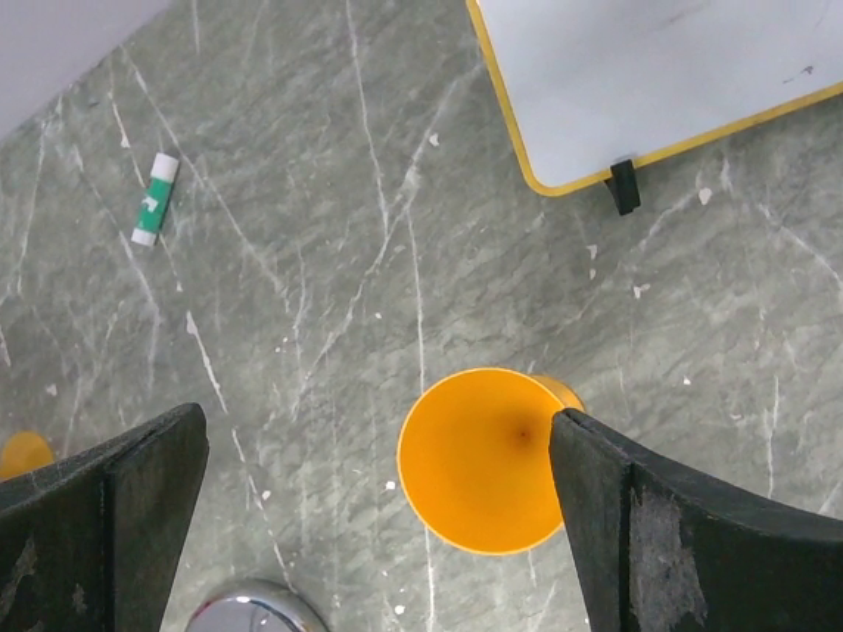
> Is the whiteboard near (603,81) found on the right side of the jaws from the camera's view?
Yep.
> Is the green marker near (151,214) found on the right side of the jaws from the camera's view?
Nope.
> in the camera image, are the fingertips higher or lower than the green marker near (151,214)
The fingertips are lower in the camera image.
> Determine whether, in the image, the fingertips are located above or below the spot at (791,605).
In the image, the fingertips are above the spot at (791,605).
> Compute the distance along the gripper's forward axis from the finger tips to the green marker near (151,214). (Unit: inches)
13.2 in ahead.
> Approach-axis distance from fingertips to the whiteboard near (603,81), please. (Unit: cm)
It's 26.1 cm.
